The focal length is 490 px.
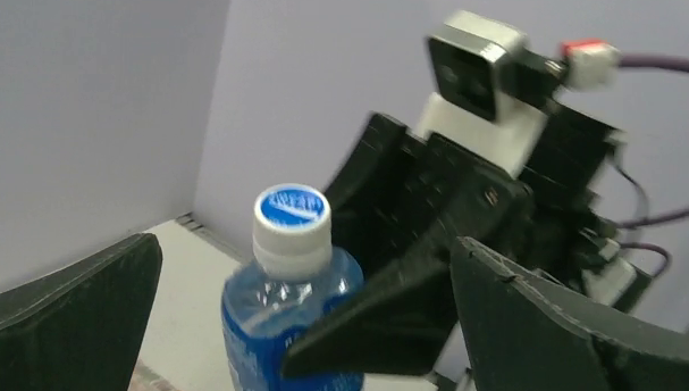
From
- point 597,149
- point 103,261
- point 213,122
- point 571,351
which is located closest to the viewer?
point 571,351

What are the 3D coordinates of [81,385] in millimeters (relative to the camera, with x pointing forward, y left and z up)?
(100, 55, -40)

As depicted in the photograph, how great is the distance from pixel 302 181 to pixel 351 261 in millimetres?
864

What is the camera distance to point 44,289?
96 mm

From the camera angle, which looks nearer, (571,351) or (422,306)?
(571,351)

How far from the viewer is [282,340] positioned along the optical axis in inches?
7.33

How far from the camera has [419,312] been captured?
202 mm

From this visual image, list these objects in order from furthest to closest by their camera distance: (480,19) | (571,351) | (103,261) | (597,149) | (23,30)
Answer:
1. (23,30)
2. (597,149)
3. (480,19)
4. (103,261)
5. (571,351)

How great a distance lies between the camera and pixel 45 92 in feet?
2.392

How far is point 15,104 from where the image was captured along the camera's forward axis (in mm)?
693

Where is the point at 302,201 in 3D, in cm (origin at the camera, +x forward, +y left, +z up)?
(18.6, 1.6, -0.2)

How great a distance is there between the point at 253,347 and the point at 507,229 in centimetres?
11.1

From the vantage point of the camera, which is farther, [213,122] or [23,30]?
[213,122]

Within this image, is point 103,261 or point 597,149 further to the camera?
point 597,149

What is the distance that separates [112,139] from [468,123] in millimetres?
818

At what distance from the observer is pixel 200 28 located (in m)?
0.963

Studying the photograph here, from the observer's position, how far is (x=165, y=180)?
108.2 cm

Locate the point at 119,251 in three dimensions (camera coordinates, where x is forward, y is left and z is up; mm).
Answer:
(122, 57, -14)

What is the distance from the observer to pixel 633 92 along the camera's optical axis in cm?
77.9

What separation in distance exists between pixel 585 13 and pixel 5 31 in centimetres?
84.2

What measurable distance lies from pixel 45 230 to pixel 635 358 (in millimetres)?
972

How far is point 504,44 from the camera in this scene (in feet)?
0.696

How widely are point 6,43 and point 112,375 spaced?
0.714 meters
